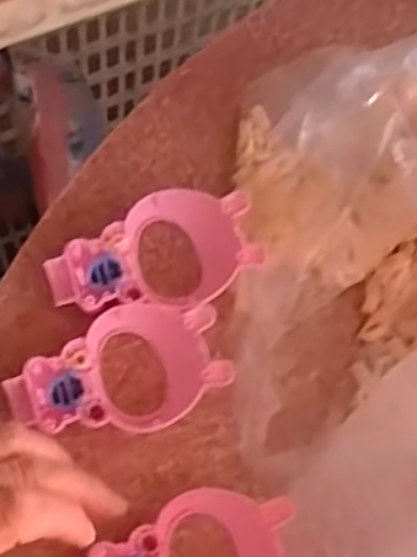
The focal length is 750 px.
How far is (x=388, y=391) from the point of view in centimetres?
33.5

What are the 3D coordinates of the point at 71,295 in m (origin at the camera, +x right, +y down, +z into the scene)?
(-0.068, 0.009, 0.366)

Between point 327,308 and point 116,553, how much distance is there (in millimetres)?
163

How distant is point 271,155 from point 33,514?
0.232 meters

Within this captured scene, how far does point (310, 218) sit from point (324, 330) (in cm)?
5.7

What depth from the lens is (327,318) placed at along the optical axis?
1.285 ft

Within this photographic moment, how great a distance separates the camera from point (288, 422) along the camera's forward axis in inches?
14.74

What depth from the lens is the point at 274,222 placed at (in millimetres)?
392

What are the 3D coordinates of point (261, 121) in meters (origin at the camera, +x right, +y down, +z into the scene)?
(0.026, -0.082, 0.416)

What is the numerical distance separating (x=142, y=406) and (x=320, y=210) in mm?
134

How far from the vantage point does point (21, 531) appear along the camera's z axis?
252 mm

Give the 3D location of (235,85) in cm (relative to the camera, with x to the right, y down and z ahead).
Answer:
(1.3, -10.5, 43.5)

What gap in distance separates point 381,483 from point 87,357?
14.4 cm

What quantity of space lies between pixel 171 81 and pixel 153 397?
178 mm

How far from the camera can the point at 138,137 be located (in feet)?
1.356

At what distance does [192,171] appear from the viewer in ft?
1.354

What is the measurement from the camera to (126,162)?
40.7 centimetres

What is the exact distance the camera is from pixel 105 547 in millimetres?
322
